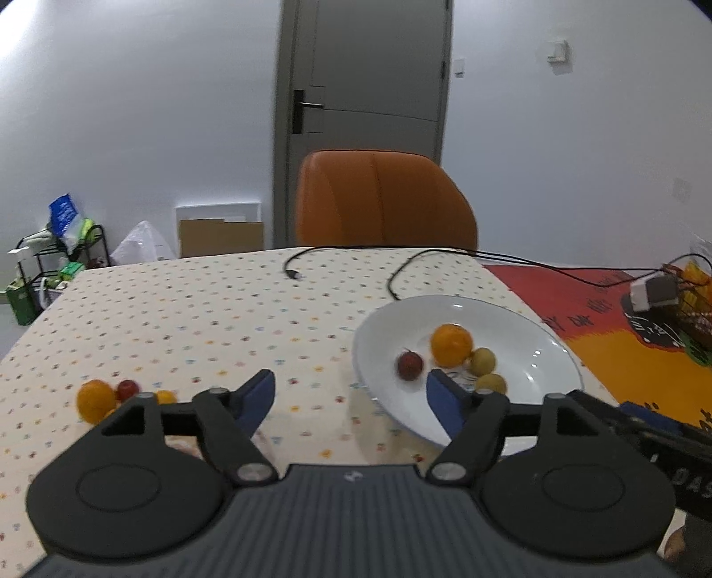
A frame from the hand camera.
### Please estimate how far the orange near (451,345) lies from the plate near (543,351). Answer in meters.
They're about 0.103 m apart.

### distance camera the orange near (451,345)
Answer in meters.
0.285 m or so.

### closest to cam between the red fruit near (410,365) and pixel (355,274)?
The red fruit near (410,365) is nearer.

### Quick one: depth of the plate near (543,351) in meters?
0.288 m or so.

